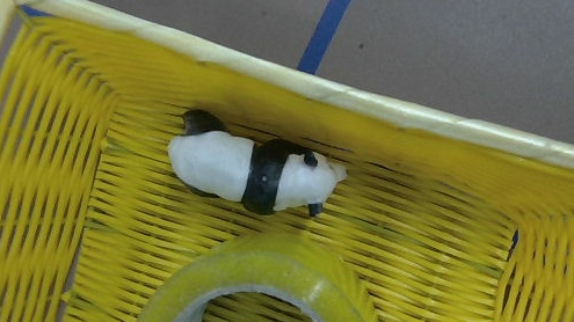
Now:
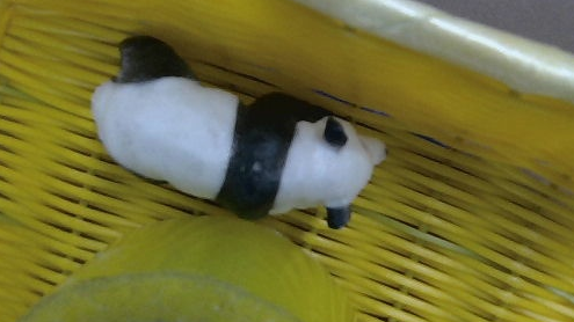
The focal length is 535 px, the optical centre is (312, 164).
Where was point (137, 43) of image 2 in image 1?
[194, 113]
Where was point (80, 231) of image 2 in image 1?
[156, 234]
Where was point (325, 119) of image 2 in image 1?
[305, 152]
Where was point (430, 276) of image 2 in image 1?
[388, 257]
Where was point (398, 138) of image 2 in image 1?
[359, 166]
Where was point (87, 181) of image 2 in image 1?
[161, 201]
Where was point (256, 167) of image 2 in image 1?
[264, 179]
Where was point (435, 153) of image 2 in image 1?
[383, 174]
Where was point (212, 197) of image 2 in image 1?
[239, 199]
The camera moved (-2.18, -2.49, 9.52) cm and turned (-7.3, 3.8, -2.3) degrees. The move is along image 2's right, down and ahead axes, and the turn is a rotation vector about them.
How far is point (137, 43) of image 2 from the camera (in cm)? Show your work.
Same point in image 1: (194, 113)
Lens distortion: small
With the camera's turn undone = (194, 113) rotated by (7.3, -3.8, 2.3) degrees = (157, 36)
Shift in x = 157 - 137 = 20 px
Pixels from centre = 157 - 312 = -155 px
Depth = (focal length × move right - pixels from centre × move ahead) / shift = (535 × (-2.18) - (-155) × 9.52) / 20 = (-1166.3 - (-1475.6)) / 20 = 309.3 / 20 = 15.5 cm
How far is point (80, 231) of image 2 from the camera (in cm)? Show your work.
Same point in image 1: (156, 234)
Lens distortion: small
With the camera's turn undone = (156, 234) rotated by (7.3, -3.8, 2.3) degrees = (117, 159)
Shift in y = 159 - 231 = -72 px
Pixels from centre = 159 - 164 = -5 px
Depth = (focal length × move down - pixels from centre × move ahead) / shift = (535 × (-2.49) - (-5) × 9.52) / (-72) = (-1332.15 - (-47.6)) / (-72) = -1284.55 / (-72) = 17.8 cm
